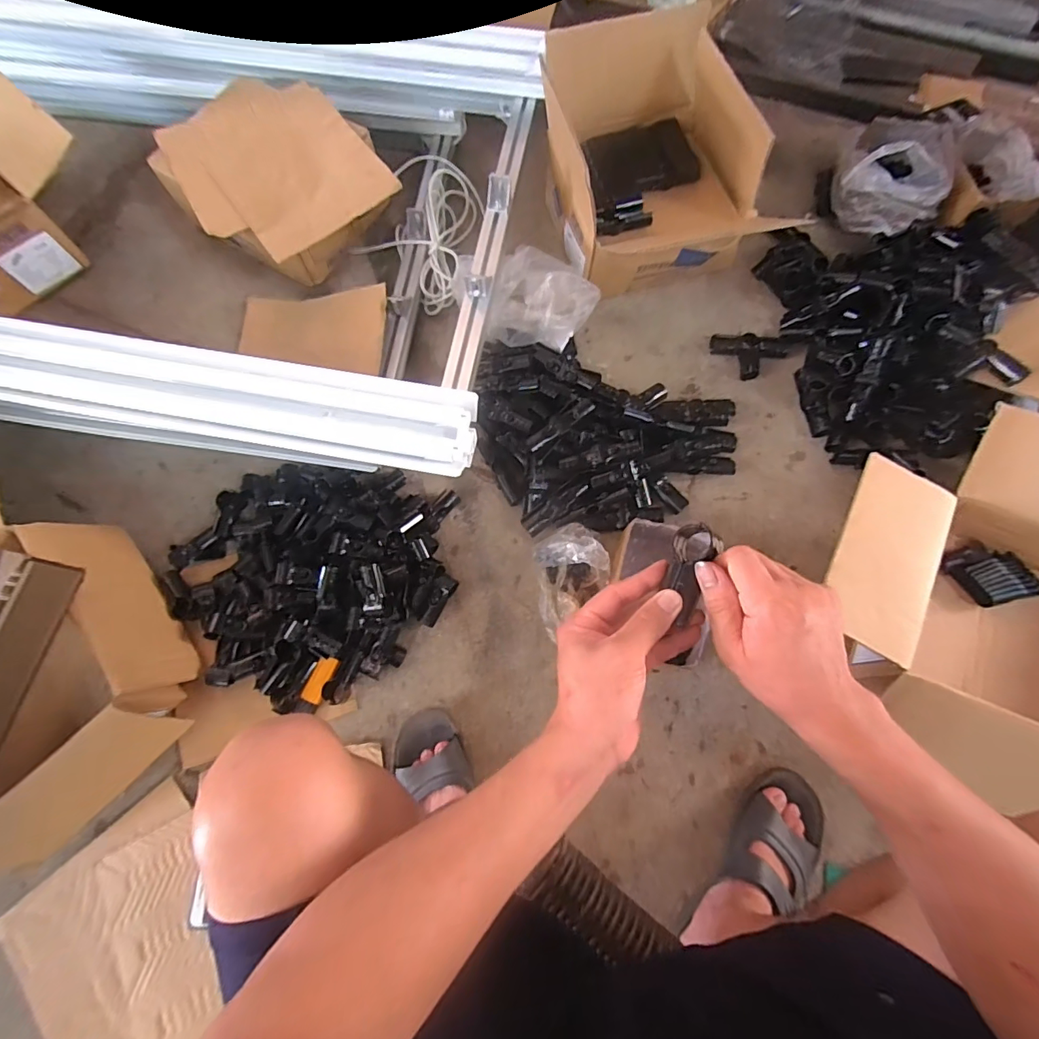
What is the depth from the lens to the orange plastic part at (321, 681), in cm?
71.4
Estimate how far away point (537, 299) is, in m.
0.818
